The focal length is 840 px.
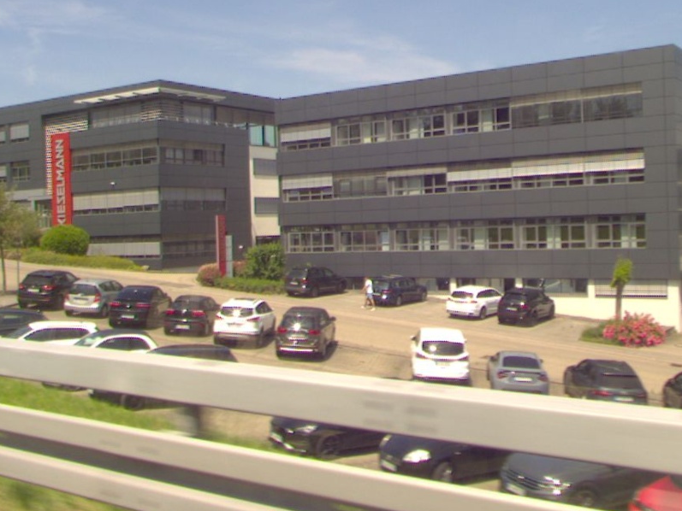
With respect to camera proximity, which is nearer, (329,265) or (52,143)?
(329,265)

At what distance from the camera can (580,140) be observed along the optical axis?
43.6 meters

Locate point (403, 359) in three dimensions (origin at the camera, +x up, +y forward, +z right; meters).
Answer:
(-3.77, 31.79, 2.38)

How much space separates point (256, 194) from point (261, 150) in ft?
13.0

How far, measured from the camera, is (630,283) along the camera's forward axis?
42649mm

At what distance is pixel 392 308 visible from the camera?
45301 millimetres

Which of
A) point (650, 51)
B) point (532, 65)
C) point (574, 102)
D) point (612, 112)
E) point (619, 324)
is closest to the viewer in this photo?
point (619, 324)

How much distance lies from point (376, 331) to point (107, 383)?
57.0ft

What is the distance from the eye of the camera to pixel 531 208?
149 ft

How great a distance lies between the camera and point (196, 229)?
6638cm

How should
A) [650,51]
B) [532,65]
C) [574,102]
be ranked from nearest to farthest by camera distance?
[650,51]
[532,65]
[574,102]

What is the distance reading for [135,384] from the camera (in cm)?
2254

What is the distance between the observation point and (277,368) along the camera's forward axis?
95.6 feet

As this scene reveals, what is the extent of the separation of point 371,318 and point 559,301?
10722 mm

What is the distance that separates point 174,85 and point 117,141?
667 cm

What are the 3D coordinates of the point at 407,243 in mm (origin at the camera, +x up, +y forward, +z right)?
(697, 51095, 4098)

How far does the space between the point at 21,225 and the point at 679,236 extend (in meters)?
32.5

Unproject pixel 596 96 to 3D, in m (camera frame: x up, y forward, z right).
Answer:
(8.10, 43.23, 13.53)

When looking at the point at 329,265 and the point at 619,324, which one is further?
the point at 329,265

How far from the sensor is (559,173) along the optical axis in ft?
146

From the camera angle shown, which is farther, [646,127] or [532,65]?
[532,65]

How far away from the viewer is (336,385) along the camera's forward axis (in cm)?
2686

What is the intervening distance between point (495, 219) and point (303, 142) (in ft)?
48.9
